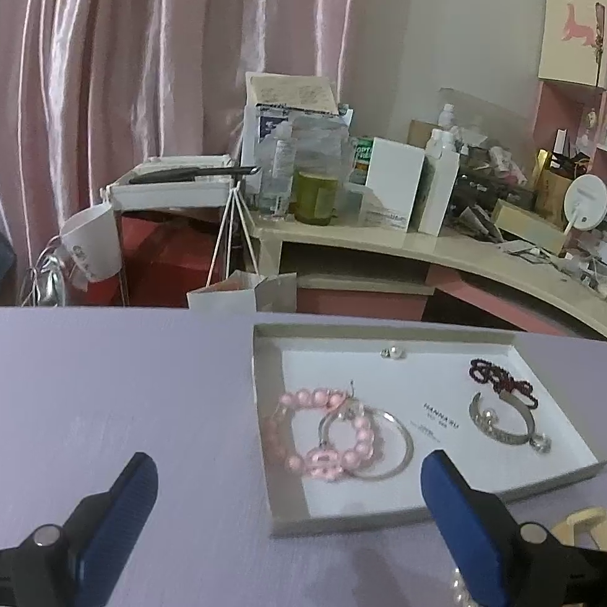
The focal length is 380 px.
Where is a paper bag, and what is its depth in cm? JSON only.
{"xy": [242, 294], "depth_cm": 60.6}
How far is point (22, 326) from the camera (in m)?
0.340
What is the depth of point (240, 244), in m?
0.653
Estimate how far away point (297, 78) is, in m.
0.668
